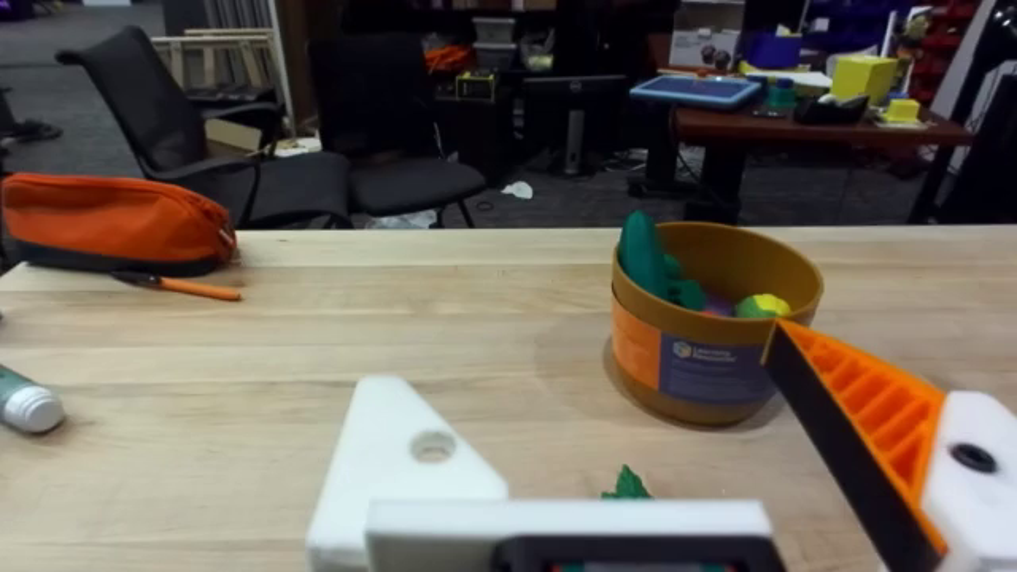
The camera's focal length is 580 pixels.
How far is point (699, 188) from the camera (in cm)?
164.6
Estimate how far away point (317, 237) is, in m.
0.662
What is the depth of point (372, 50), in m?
2.089
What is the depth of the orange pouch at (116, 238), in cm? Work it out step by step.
Physical size ≈ 9.8 cm
Endpoints: (114, 275), (120, 179)
Size in the image = √((120 − 114)² + (275 − 179)²) = 96 px
Distance from the camera = focal length × physical size / size in the image = 580 × 9.8 / 96 = 59.2 cm
